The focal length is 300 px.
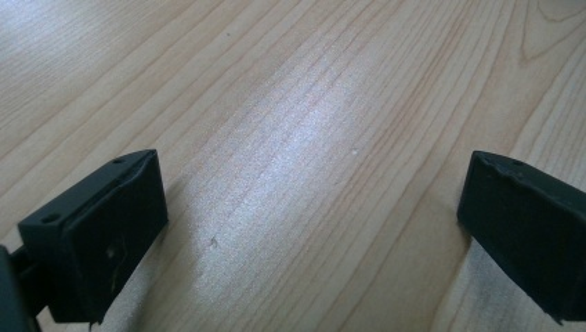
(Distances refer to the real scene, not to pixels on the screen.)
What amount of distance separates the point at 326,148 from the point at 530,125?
3.04 inches

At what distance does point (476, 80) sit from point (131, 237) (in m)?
0.13

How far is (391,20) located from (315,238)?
0.329ft

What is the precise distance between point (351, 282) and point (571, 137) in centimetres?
9.8

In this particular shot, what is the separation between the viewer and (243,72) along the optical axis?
0.389ft

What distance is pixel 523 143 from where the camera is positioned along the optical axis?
0.11m

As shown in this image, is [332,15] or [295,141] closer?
[295,141]

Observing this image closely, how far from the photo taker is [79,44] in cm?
12.3

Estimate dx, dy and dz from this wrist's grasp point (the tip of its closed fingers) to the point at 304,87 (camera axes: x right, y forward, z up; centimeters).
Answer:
(-0.5, 0.5, 3.2)

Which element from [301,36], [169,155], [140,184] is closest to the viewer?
[140,184]

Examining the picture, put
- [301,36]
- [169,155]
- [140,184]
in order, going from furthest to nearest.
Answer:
[301,36]
[169,155]
[140,184]

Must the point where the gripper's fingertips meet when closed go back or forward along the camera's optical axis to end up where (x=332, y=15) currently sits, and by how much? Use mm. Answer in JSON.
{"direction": "forward", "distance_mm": 19}

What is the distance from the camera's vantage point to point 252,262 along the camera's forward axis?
0.09 metres

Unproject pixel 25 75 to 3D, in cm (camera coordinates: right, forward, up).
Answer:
(-10.5, 11.6, 3.5)

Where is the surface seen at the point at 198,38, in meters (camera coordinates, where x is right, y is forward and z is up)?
(-0.040, 0.125, 0.054)

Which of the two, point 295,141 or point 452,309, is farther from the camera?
point 295,141

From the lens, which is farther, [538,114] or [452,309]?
[538,114]

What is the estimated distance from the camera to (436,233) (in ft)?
0.31

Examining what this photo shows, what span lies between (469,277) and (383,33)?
9.8cm

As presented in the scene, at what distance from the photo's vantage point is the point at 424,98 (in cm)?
11.5

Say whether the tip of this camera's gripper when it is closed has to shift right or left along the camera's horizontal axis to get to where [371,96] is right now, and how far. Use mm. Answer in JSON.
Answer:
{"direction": "right", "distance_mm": 20}

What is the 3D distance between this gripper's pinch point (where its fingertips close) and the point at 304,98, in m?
0.03

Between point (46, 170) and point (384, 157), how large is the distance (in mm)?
117

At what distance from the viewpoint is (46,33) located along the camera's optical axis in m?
0.12

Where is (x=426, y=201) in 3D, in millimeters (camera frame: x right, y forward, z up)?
(44, 100, -12)

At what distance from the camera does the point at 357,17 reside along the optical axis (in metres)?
0.13

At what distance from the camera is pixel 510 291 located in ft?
0.29
